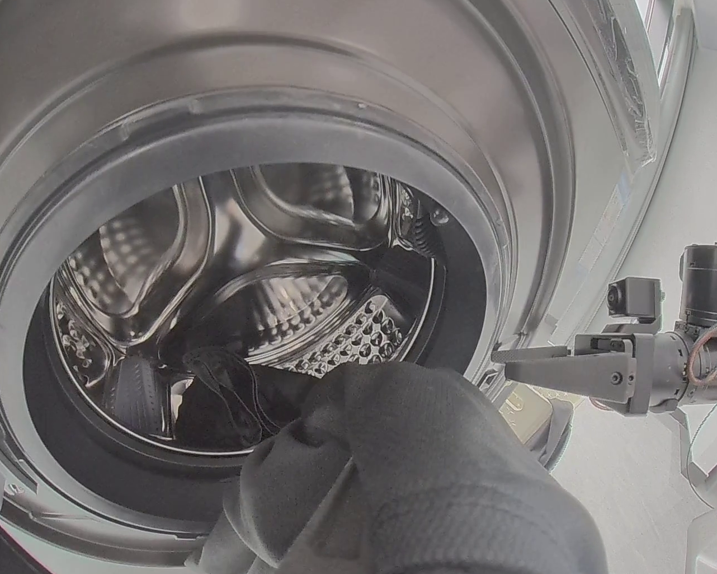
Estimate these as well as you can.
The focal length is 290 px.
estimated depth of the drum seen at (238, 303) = 0.418 m
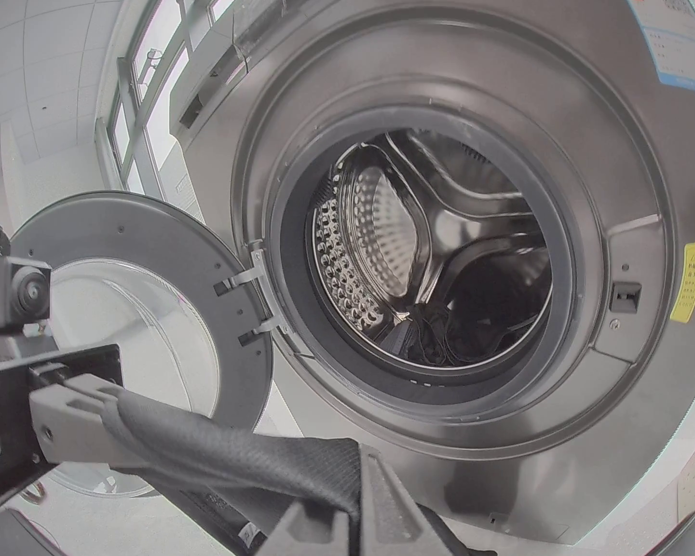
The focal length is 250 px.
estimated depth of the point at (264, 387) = 0.337 m
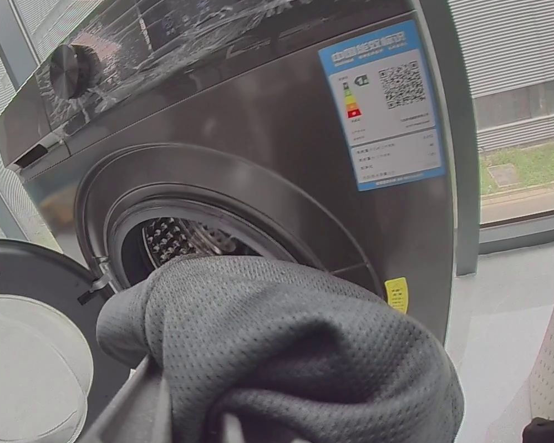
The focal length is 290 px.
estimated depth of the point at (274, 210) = 0.273 m
